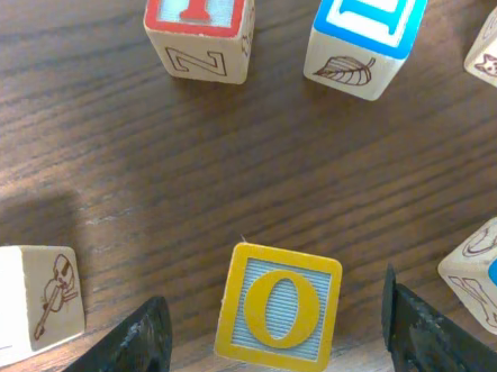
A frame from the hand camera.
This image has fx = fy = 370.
<question>Would the blue-edged cube @ x=367, y=24 have to shift right in the image to move horizontally toward the yellow lettered cube @ x=277, y=320?</question>
<answer>no</answer>
<question>Poking the blue-edged cube @ x=367, y=24 so it drifts away from the yellow lettered cube @ x=277, y=320: right or left side, as the camera sees it?</question>
<answer>left</answer>
